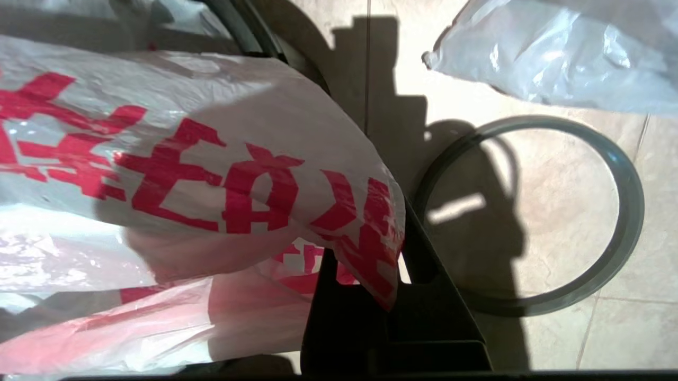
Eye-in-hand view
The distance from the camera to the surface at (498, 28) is 0.29 m.
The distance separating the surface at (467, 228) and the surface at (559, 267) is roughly 0.13 m.
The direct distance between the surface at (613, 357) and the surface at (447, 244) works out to 0.28 m.
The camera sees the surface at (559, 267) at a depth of 0.43 m.
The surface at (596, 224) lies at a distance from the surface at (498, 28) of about 0.27 m.
